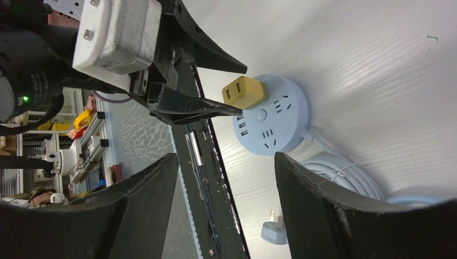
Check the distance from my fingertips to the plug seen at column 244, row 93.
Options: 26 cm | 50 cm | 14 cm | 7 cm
14 cm
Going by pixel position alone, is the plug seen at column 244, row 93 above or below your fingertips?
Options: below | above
above
